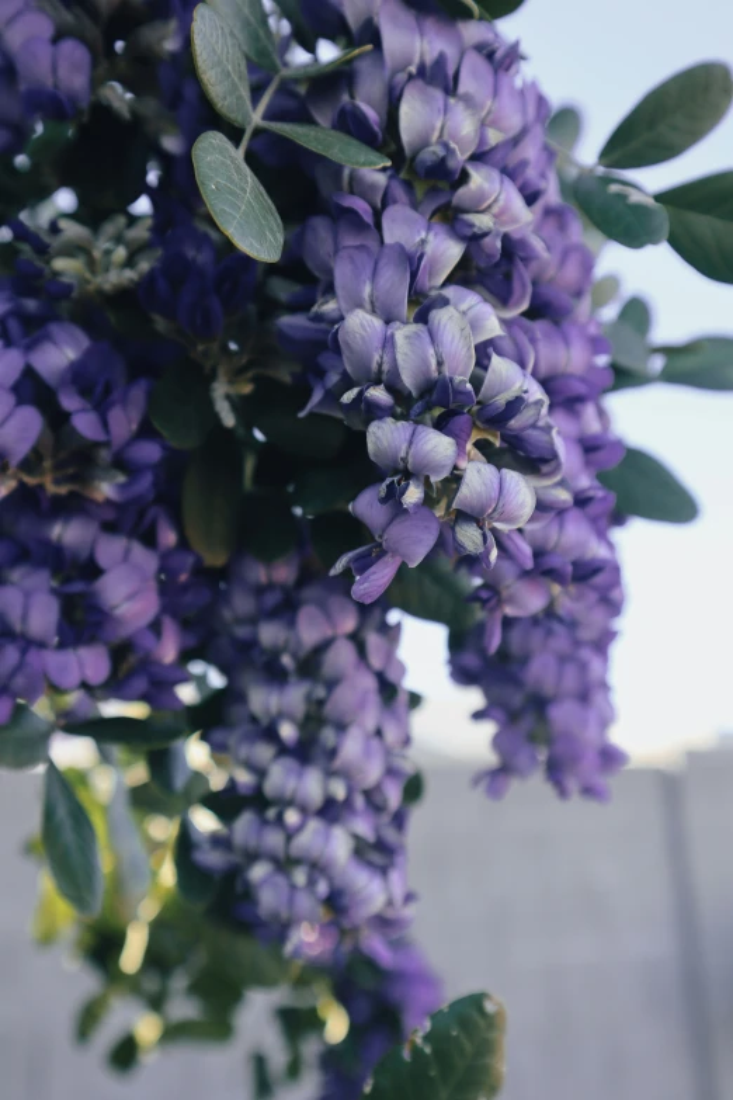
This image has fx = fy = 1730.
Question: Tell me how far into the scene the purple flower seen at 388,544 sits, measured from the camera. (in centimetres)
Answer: Its depth is about 33.3 centimetres.

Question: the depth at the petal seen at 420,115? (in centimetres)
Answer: 36.5 centimetres, roughly.

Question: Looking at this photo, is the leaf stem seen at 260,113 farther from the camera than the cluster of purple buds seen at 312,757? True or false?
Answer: false

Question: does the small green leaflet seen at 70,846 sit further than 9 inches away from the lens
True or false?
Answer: true

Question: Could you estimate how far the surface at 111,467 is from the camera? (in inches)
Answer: The depth is 15.8 inches.

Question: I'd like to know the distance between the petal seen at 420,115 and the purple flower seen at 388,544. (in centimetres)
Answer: Straight line: 9.6 centimetres.

